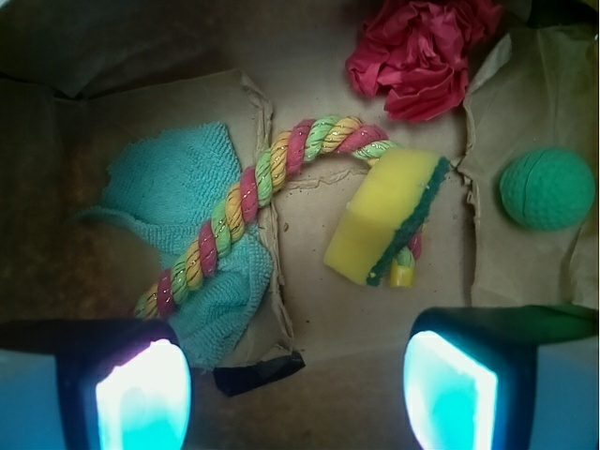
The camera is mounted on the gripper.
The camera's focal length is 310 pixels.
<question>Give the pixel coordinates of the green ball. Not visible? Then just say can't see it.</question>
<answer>(547, 188)</answer>
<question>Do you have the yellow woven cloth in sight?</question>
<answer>No.</answer>
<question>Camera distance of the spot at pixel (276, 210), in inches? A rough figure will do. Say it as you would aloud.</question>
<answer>Seven inches.</answer>
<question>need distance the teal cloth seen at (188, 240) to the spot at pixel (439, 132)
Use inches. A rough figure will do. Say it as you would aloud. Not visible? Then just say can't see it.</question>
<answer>Six inches.</answer>
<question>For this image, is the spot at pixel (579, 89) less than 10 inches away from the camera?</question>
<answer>Yes.</answer>
